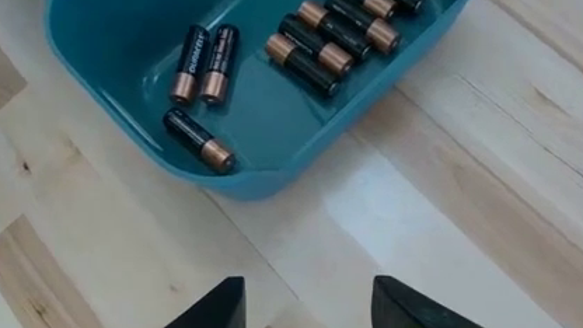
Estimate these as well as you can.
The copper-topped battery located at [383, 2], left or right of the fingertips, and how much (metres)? Right: 0.057 m.
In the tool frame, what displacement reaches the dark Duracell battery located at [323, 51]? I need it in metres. Right: 0.023 m, then up: 0.056 m, then forward: 0.179 m.
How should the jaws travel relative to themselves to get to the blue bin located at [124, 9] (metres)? Left: 0.086 m, then up: 0.078 m, then forward: 0.174 m.
